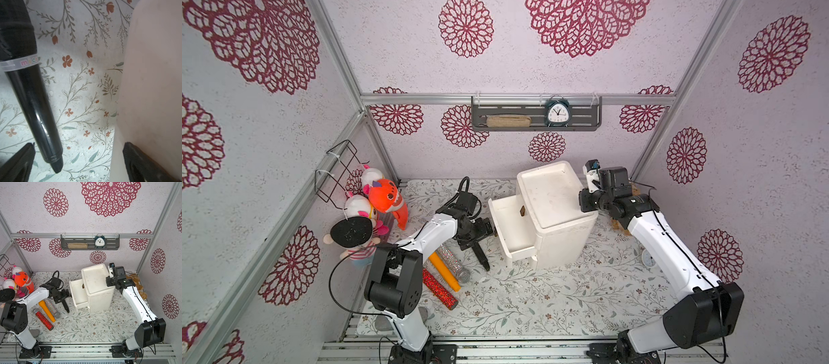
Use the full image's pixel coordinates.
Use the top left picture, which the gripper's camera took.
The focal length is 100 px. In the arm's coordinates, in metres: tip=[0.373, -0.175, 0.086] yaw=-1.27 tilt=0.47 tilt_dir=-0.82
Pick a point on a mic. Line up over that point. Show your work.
Mic: at (31, 97)
Where the gripper would land: (61, 110)
Error right in the image ~ -0.038 m
Error up in the image ~ 0.038 m
Image right, in the arm's axes = (cos(yaw), sin(yaw)) = (cos(-1.27), sin(-1.27)) = (0.296, -0.955)
Image up, in the arm's axes = (-sin(yaw), cos(yaw)) = (0.955, 0.296)
Move = error right * image right + error up * image up = -0.038 * (0.296, -0.955) + 0.038 * (0.955, 0.296) = (0.025, 0.048) m
Target = tip + move = (0.373, -0.175) + (0.025, 0.048) = (0.398, -0.127) m
Distance to move = sqrt(0.025**2 + 0.048**2) = 0.054 m
Lined up before the move (within 0.02 m)? 0.054 >= 0.02, so no
